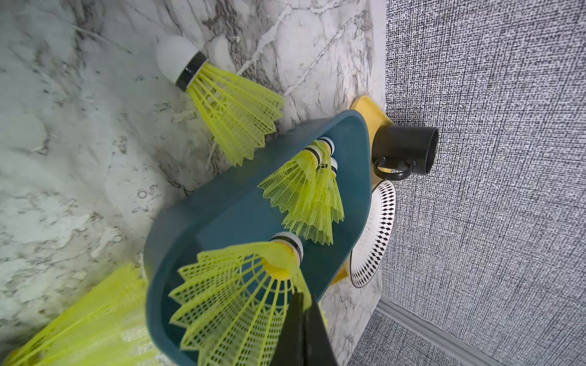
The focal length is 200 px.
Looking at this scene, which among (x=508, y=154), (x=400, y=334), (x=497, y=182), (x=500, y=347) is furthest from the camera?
(x=400, y=334)

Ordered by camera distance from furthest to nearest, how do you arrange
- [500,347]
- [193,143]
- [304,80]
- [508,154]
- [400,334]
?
[400,334] > [500,347] > [508,154] > [304,80] > [193,143]

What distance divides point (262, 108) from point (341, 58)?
7.43 inches

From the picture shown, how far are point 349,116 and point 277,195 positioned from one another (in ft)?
0.348

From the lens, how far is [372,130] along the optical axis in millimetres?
382

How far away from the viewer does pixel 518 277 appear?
0.447 meters

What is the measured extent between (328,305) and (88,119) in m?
0.426

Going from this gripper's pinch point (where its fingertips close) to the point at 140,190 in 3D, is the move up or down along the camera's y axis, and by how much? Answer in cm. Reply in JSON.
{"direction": "up", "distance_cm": 4.8}

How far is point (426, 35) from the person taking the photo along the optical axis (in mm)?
372

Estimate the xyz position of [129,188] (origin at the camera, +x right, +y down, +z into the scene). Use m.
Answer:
(-0.111, 0.001, 0.134)

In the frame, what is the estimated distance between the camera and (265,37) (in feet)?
0.603

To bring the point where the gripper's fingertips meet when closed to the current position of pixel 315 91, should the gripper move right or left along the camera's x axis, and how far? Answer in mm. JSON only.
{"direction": "right", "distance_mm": 20}

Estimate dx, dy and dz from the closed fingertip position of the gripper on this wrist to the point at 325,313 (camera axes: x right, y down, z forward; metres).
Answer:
(0.053, 0.185, 0.309)

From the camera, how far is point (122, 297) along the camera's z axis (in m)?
0.119

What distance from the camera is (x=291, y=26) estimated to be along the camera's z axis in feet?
0.666

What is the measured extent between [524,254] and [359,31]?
528mm

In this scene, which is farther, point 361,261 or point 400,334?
point 400,334

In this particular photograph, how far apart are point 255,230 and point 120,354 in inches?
4.87

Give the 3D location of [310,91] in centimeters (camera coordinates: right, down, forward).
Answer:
(1.5, -10.5, 24.2)

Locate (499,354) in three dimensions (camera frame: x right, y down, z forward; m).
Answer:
(0.550, 0.430, 0.559)

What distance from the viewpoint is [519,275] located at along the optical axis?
1.459ft

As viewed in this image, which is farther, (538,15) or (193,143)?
(538,15)

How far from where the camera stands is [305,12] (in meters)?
0.211

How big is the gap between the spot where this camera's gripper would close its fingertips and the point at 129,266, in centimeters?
11.7

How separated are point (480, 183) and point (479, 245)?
15.2cm

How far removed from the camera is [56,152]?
108 millimetres
